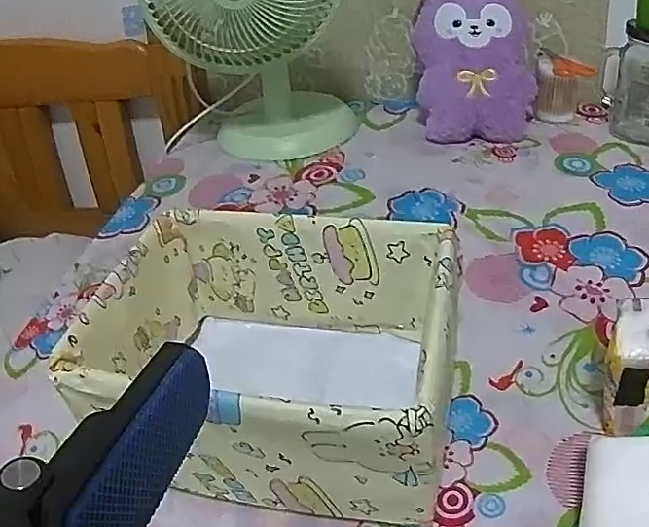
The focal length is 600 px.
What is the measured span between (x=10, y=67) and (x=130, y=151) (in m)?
0.252

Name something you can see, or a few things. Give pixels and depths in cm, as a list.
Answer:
- yellow cartoon-print fabric box [293,461]: 27.6 cm
- purple plush toy [475,57]: 62.7 cm
- green desk fan [249,14]: 53.9 cm

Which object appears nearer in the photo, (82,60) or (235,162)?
(235,162)

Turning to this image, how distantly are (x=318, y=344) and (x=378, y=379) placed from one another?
54 mm

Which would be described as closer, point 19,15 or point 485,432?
point 485,432

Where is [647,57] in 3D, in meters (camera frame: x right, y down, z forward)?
(0.354, -0.225, 0.565)

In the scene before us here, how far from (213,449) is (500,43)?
54.5 centimetres

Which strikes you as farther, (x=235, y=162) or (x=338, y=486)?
(x=235, y=162)

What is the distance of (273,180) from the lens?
633 millimetres

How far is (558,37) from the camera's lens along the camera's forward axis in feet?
2.308

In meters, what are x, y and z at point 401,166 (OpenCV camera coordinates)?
(0.081, -0.103, 0.628)

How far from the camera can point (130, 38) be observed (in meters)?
0.798

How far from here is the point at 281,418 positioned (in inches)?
10.01

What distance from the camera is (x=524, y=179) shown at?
57.9 cm

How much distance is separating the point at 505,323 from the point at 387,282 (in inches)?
4.01

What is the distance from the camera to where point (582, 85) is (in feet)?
2.172

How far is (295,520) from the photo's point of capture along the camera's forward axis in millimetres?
310

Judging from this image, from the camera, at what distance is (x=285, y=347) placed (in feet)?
1.340
